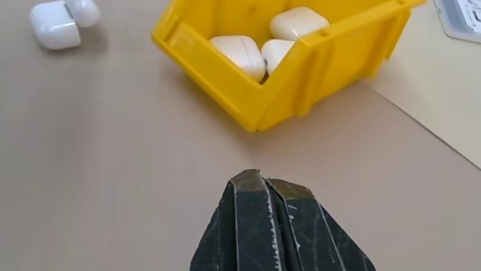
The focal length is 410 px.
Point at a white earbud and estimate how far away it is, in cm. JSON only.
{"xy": [56, 20], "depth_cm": 31.4}
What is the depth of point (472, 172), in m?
0.294
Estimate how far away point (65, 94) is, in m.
0.292
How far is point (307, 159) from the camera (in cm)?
28.0
